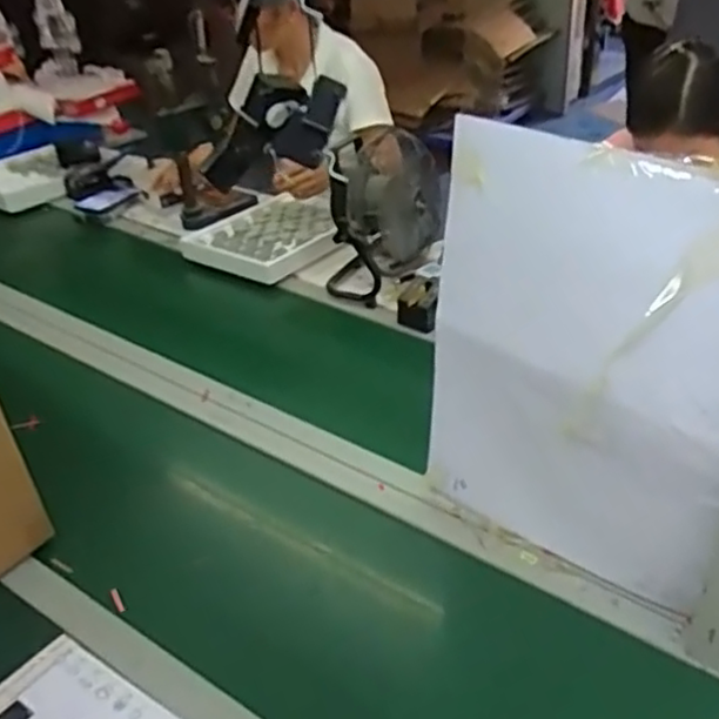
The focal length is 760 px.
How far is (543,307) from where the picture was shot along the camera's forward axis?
0.791 meters

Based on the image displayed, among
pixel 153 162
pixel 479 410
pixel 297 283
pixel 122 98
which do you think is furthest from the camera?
pixel 122 98

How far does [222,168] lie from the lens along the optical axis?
0.950m

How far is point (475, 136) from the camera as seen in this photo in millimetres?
751

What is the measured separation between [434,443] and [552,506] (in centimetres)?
17.6

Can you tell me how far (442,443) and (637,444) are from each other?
0.906 feet

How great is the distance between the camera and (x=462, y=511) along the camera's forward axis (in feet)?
3.220

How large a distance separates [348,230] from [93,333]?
49.3 cm

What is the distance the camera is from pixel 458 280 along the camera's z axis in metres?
0.847

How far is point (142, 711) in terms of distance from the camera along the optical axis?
800 millimetres

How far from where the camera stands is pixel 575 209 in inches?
28.48

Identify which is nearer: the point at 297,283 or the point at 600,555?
the point at 600,555

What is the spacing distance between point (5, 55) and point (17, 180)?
0.408 meters

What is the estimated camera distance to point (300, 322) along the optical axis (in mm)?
1571

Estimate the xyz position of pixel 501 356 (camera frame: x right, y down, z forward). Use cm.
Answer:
(16.4, -0.4, 86.1)

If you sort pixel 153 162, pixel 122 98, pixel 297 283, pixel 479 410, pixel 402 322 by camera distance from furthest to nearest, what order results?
1. pixel 122 98
2. pixel 153 162
3. pixel 297 283
4. pixel 402 322
5. pixel 479 410

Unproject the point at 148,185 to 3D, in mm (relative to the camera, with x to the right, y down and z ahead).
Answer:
(-504, -427, 1959)

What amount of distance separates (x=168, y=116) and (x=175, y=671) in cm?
122.3

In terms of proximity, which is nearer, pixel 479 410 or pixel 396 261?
pixel 479 410

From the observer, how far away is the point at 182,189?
6.071ft

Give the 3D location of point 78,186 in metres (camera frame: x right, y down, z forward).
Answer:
(-0.690, -0.433, 2.027)

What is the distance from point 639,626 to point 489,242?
1.545 ft
